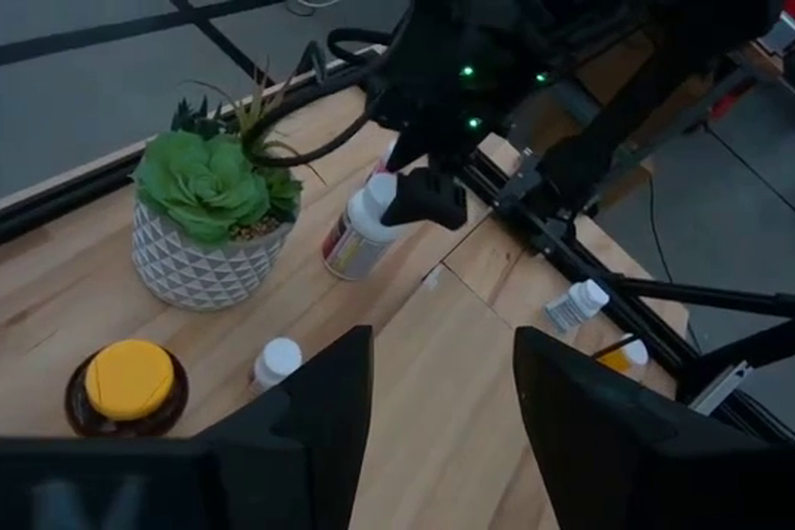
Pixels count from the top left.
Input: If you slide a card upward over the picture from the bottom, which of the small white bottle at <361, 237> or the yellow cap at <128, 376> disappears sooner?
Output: The yellow cap.
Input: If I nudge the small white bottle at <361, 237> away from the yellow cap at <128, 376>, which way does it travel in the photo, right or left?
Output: Right.
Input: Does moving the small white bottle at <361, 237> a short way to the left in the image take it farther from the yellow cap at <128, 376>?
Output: No.
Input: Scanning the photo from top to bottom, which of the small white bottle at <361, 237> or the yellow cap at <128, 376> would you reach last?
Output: The yellow cap.
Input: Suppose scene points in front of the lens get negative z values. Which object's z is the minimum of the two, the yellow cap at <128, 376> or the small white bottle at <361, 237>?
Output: The small white bottle.
